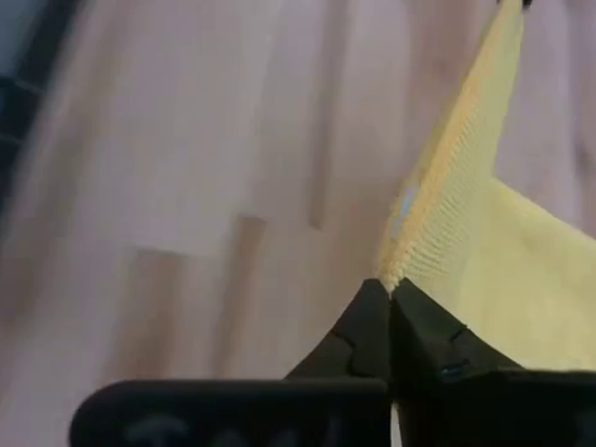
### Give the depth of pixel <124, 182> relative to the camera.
0.209 meters

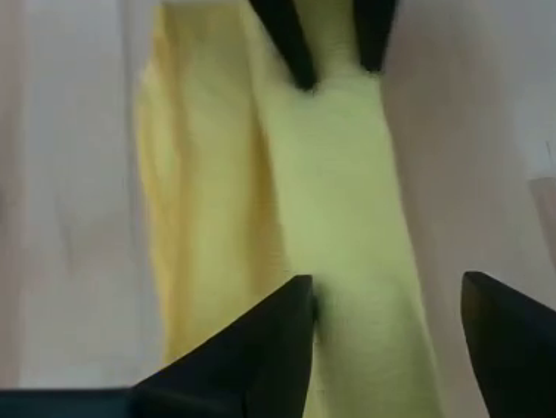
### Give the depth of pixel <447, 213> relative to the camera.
0.147 meters

